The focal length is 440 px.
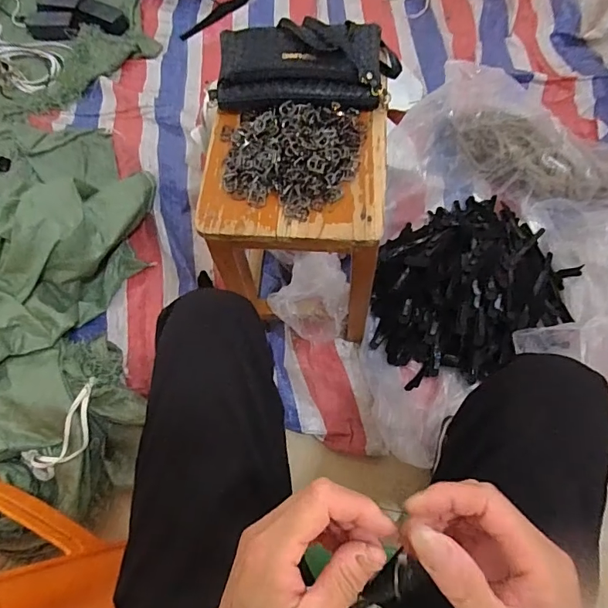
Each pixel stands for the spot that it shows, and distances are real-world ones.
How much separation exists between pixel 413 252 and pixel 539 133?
34.7 cm

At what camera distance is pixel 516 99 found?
898 millimetres

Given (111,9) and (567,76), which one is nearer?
(567,76)

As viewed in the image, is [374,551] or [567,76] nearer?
[374,551]

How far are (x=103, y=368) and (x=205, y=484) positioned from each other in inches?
18.14

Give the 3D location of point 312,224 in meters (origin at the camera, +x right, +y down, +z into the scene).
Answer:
(0.010, -0.093, 0.517)

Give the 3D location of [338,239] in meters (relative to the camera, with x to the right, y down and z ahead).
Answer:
(0.040, -0.074, 0.513)

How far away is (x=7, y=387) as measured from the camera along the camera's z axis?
2.418 feet

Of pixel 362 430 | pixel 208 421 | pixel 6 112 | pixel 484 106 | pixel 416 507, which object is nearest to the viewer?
pixel 416 507

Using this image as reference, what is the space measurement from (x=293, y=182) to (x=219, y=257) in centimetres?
14.5

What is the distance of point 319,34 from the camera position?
57.1 centimetres

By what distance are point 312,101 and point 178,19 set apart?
99.0 centimetres

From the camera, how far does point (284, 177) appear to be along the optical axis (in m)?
0.527

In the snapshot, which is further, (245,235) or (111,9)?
(111,9)

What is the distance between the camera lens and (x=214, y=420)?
383mm

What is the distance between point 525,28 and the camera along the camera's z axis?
116.9cm

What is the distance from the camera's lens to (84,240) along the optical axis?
81.2cm

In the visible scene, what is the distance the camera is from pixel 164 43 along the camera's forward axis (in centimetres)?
125.4

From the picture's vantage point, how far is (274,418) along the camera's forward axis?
45.2 centimetres

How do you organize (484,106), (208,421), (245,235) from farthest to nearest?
(484,106), (245,235), (208,421)

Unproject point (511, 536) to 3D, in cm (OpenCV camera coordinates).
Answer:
(10.5, 11.8, 22.2)

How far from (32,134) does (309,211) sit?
943mm

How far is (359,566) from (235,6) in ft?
4.716
